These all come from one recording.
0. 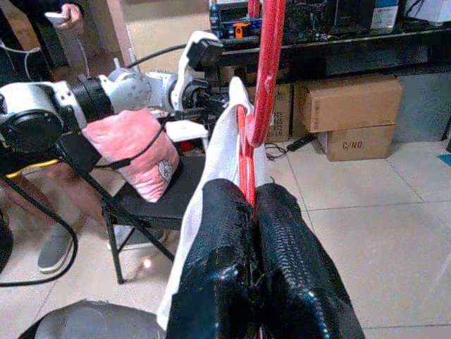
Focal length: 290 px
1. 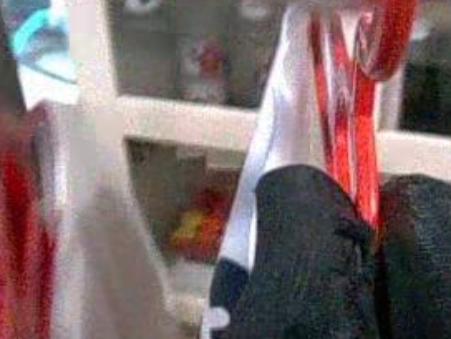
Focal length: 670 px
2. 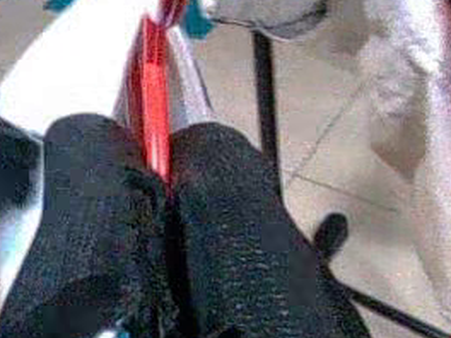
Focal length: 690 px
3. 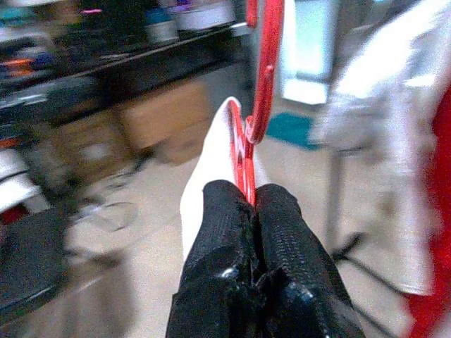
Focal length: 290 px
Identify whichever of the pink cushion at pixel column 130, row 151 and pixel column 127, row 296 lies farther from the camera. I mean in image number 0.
Pixel column 127, row 296.
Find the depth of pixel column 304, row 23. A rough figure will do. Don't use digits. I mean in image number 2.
Five hundred seventy-nine millimetres.
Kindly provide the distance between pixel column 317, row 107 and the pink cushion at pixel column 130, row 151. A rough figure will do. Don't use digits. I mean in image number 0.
Nine hundred ninety-five millimetres.
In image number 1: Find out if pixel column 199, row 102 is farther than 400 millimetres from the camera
Yep.
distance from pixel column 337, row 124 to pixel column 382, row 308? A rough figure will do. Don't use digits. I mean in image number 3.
Six hundred fifty-six millimetres.
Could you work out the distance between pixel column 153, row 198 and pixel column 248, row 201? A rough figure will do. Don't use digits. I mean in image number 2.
Eleven millimetres.
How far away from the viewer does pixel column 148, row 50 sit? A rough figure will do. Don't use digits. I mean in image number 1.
Nine hundred forty-two millimetres.
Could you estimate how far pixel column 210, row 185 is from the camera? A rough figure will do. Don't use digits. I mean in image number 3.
Ninety millimetres.
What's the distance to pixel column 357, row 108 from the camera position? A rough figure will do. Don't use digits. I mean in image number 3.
Four hundred seventy-three millimetres.
